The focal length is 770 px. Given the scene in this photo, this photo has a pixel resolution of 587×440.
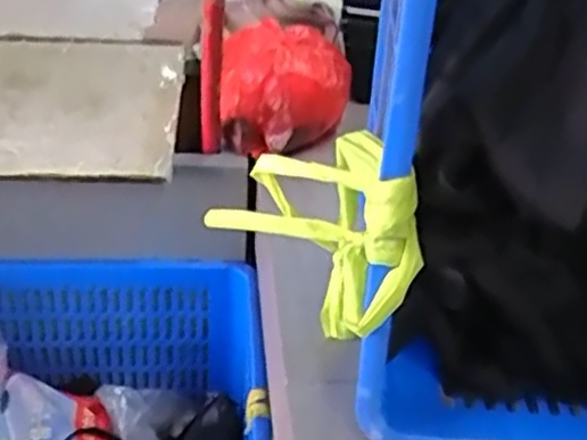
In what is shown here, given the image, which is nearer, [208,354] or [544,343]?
[544,343]

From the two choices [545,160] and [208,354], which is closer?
[545,160]

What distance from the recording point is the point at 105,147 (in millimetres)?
909

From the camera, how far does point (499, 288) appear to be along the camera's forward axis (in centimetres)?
55.2

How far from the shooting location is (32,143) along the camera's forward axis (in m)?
0.892

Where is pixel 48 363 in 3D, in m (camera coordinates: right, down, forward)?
(-0.317, 0.186, 1.014)

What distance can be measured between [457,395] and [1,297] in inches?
24.73

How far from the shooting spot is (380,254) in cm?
46.7

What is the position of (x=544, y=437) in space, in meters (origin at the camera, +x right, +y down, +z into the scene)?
(0.182, 0.158, 0.553)

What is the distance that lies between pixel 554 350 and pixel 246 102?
0.511 metres

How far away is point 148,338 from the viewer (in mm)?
1008

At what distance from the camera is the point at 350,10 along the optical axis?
3.490 ft

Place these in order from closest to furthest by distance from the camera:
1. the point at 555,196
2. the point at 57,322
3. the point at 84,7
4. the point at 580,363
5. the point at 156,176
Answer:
the point at 555,196 → the point at 580,363 → the point at 156,176 → the point at 57,322 → the point at 84,7

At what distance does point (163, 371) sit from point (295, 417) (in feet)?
1.623

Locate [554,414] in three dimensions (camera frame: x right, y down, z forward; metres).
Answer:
(0.192, 0.143, 0.561)

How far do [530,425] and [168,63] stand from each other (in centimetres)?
78.2

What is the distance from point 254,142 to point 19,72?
0.405 meters

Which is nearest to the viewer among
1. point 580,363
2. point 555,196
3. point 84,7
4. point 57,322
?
point 555,196

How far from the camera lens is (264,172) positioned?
0.588 m

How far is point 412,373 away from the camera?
0.582 m

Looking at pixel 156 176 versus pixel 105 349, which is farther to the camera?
pixel 105 349

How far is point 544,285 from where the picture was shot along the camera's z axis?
553 millimetres

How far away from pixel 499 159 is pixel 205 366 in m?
0.655
